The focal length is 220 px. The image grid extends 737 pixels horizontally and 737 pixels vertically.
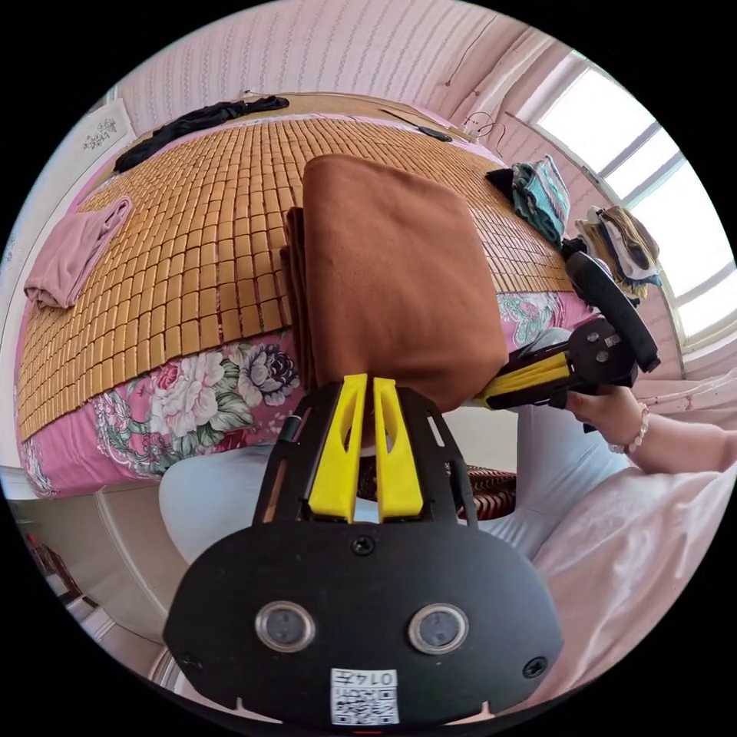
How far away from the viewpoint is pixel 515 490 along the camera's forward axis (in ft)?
0.999

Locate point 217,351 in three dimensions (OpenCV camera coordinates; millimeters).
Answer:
(-177, -29, 211)

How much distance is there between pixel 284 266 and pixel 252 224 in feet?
0.370

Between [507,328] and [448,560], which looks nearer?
[448,560]

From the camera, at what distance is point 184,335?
19.5cm

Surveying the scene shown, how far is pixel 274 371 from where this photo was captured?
0.750 feet

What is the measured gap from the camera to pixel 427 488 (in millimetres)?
66

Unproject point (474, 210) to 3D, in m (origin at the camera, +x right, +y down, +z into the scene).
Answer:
(0.264, -0.426, 0.422)

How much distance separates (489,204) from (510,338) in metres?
0.465

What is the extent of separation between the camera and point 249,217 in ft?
0.845

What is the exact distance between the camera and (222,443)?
0.214 m

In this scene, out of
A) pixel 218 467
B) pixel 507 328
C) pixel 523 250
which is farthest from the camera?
pixel 523 250

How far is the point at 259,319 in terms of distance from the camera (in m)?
0.231

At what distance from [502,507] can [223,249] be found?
576 mm

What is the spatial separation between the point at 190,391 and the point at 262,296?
0.143 m

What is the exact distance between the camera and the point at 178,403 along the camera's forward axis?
186mm

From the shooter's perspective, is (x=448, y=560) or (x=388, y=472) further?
(x=388, y=472)

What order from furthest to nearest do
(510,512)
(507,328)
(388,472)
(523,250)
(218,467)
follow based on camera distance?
(523,250)
(507,328)
(510,512)
(218,467)
(388,472)

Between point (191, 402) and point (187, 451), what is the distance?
0.064 m

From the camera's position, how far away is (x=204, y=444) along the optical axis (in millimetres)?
204

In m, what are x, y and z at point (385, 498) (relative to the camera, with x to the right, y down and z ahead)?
(0.005, 0.039, 0.063)

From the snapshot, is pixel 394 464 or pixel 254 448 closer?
pixel 394 464

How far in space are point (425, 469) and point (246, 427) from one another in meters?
0.224
